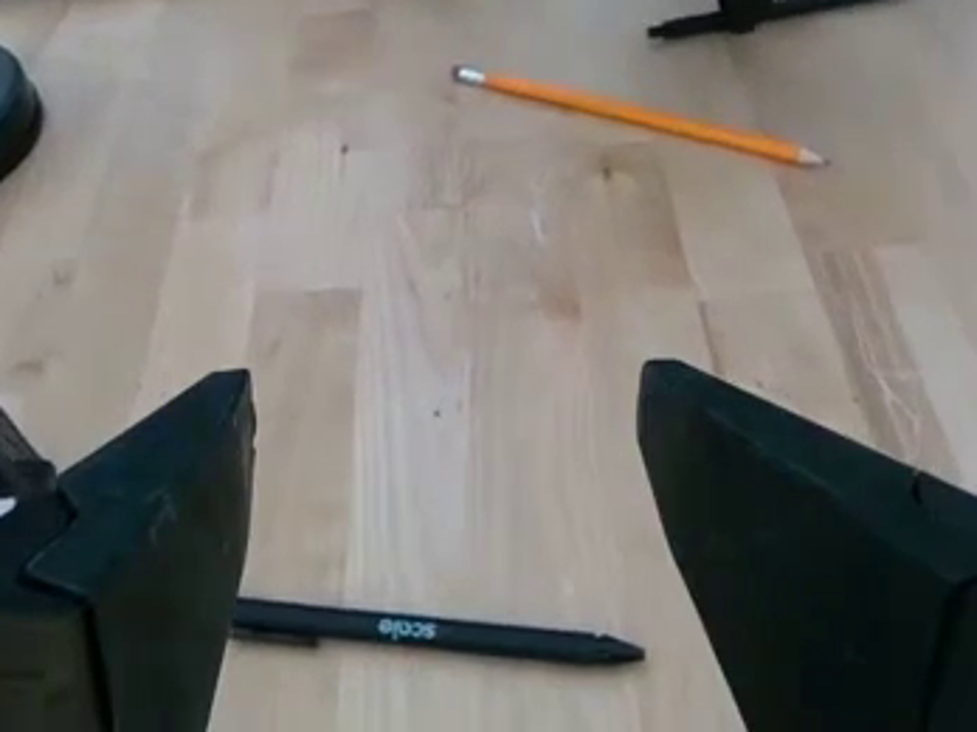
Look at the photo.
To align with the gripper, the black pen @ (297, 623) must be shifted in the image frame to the right.
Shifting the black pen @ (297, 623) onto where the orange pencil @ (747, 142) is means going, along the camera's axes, 20.1 centimeters right, 17.3 centimeters up and 11.8 centimeters forward.
